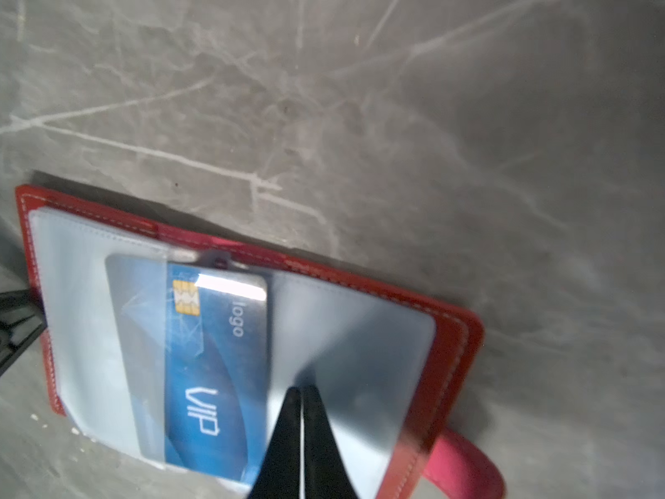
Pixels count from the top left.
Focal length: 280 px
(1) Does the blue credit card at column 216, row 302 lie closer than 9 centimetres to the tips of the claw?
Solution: yes
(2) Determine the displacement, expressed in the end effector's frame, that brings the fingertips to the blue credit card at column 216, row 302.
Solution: 2.5 centimetres to the left, then 3.3 centimetres up, then 0.8 centimetres forward
